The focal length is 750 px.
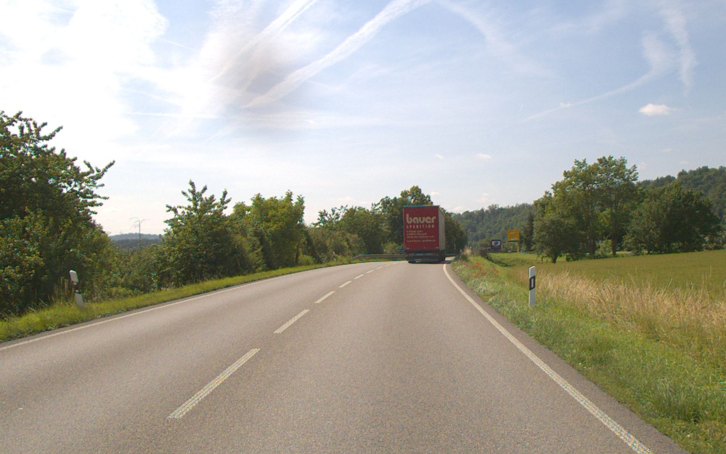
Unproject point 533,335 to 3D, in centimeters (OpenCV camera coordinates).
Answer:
(274, 166, 1201)

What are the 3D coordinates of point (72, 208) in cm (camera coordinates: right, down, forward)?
(-1194, -71, 3162)

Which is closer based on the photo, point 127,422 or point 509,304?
point 127,422

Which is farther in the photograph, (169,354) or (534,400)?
(169,354)

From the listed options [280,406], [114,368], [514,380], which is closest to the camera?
[280,406]

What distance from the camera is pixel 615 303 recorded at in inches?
635

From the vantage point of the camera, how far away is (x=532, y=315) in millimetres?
13039

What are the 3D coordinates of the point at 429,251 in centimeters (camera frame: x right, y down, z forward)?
(471, 163, 5302)

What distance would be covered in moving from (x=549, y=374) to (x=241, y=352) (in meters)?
4.11

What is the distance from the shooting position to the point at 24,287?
26.8 meters

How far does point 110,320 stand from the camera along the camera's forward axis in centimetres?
1497

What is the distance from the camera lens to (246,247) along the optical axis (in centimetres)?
4175

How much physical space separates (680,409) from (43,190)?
29.0 m

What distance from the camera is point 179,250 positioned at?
38.1 meters

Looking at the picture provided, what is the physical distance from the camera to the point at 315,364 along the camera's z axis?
9183mm

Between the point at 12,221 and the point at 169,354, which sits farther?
the point at 12,221

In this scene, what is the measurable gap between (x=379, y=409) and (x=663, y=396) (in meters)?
2.63

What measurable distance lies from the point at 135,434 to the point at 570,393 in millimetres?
4214

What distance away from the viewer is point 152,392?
24.8ft

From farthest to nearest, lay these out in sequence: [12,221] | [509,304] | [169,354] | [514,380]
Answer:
[12,221] > [509,304] > [169,354] > [514,380]

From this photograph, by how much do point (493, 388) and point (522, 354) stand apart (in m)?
2.33

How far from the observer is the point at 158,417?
256 inches

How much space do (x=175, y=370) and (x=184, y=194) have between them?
30.0 m
